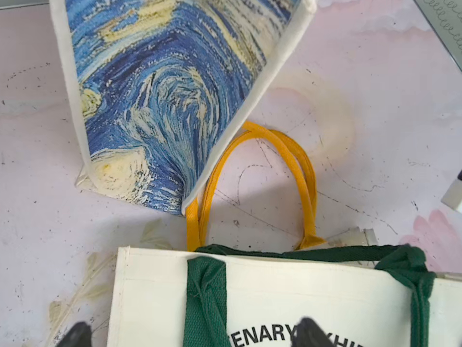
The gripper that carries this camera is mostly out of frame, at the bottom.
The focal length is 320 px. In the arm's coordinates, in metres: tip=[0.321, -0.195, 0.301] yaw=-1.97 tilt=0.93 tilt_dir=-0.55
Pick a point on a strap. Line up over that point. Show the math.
Strap: pixel (288, 148)
Going straight down, the gripper lands at: (148, 326)
Error right in the image ~ 0.189 m
Error up in the image ~ 0.208 m
Image right, in the arm's axes = (cos(yaw), sin(yaw)) = (cos(-1.97), sin(-1.97)) = (-0.389, -0.921)
Image up, in the arm's axes = (-sin(yaw), cos(yaw)) = (0.921, -0.389)
Move = error right * image right + error up * image up = 0.189 * (-0.389, -0.921) + 0.208 * (0.921, -0.389) = (0.118, -0.255) m
New position = tip + move = (0.321, -0.195) + (0.118, -0.255) = (0.439, -0.450) m
Distance to move = sqrt(0.118**2 + (-0.255)**2) = 0.281 m
Lined up before moving (within 0.02 m)? 0.281 >= 0.02, so no
